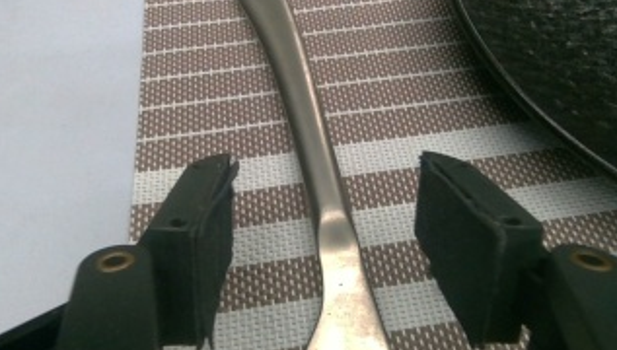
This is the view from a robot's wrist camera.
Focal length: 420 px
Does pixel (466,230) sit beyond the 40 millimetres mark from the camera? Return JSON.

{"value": true}

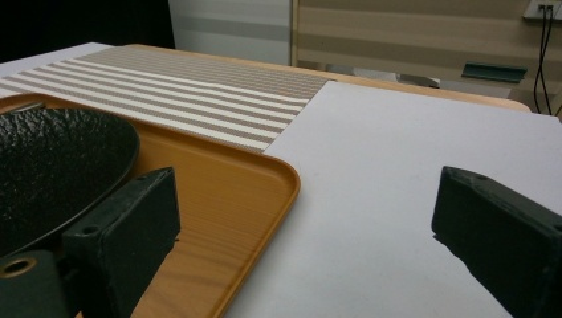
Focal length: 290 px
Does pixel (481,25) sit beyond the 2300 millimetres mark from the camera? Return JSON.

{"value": false}

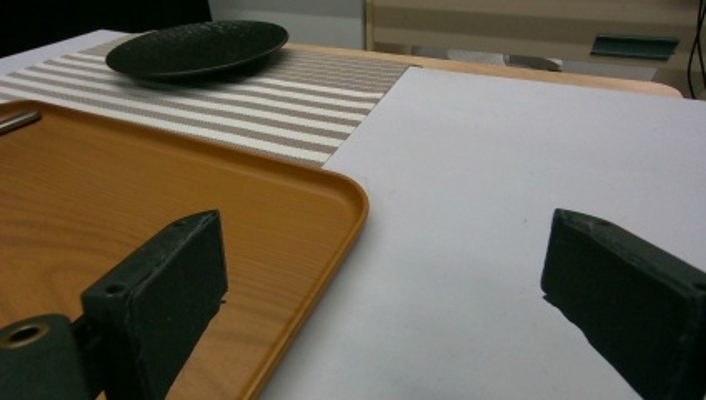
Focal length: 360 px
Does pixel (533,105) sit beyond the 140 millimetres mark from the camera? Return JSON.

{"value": true}

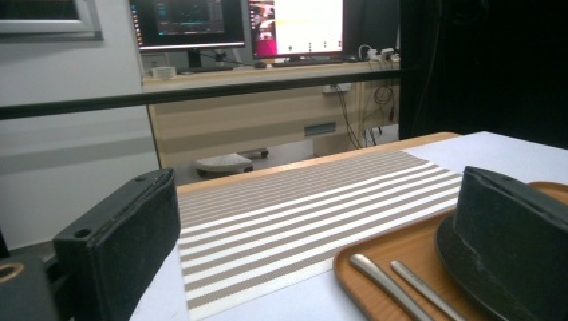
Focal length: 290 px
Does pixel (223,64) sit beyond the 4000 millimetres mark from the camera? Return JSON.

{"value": false}

